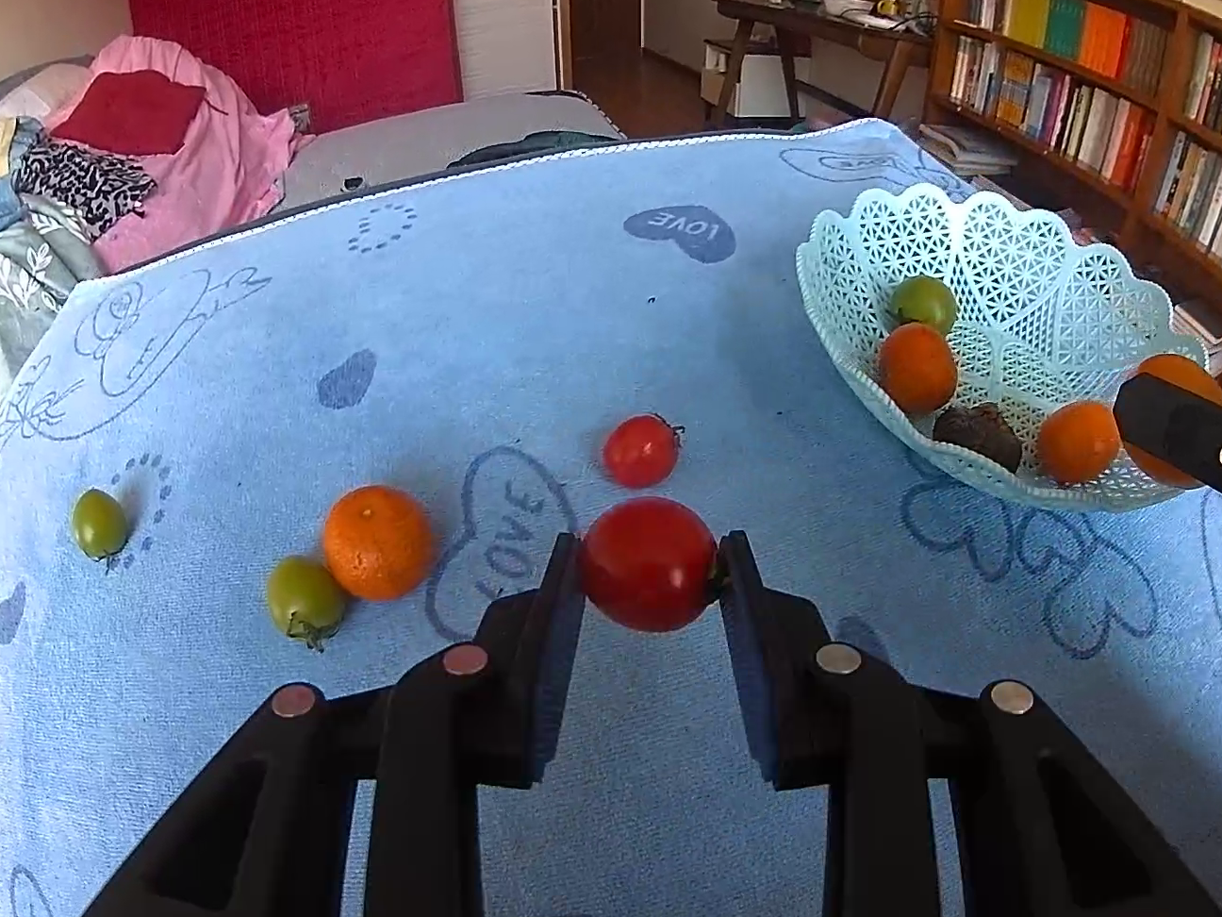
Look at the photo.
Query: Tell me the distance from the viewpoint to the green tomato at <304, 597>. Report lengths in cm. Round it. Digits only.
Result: 15
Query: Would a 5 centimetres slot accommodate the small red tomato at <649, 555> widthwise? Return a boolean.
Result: true
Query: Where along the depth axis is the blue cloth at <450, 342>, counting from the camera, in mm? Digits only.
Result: 273
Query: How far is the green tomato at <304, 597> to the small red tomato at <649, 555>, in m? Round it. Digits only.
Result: 0.12
